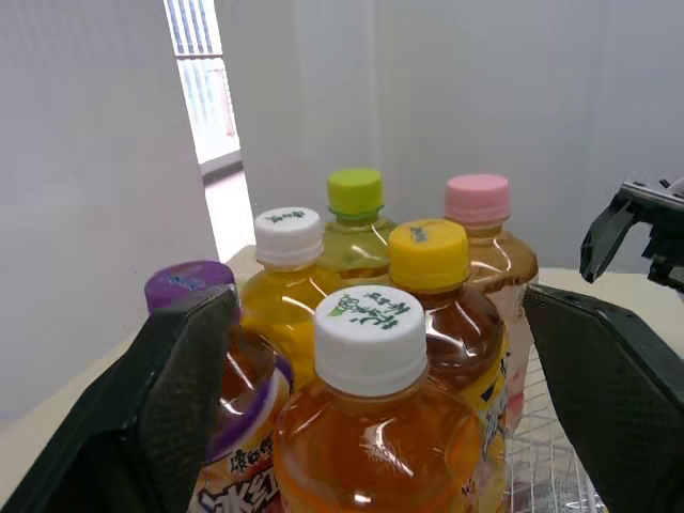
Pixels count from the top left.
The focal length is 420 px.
**Question:** Can you tell how far the surface at 151,34 is from the camera? I need it in millimeters. Roughly is fine. Return JSON.
**Answer:** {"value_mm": 795}

**Question:** Estimate the distance that separates the surface at 208,476 and the surface at 59,50. I need it in millimeters. Roughly is fine. Return JSON.
**Answer:** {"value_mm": 751}

**Question:** From the camera, how far is the surface at 59,50? I need it in millimeters. Roughly is fine. Return JSON.
**Answer:** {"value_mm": 644}

